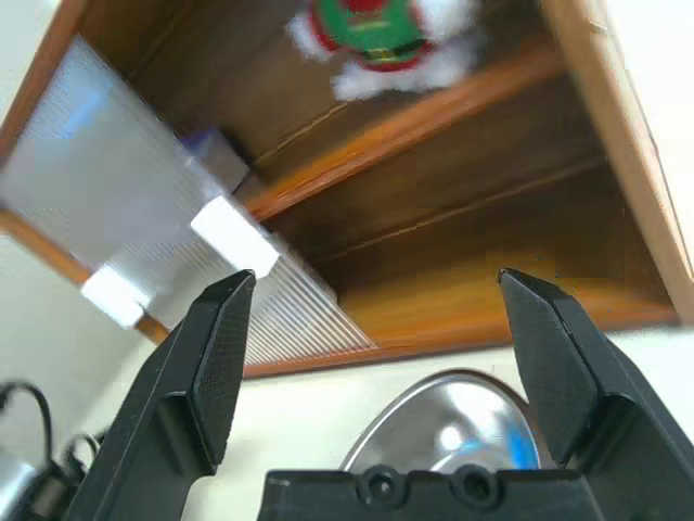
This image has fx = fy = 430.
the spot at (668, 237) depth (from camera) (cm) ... 18.2
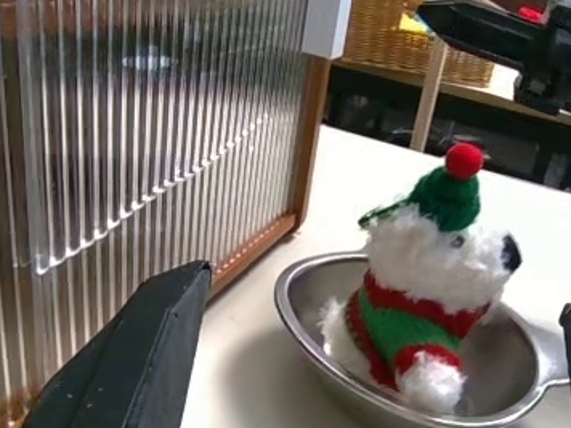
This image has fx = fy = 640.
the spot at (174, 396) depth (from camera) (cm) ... 8.7
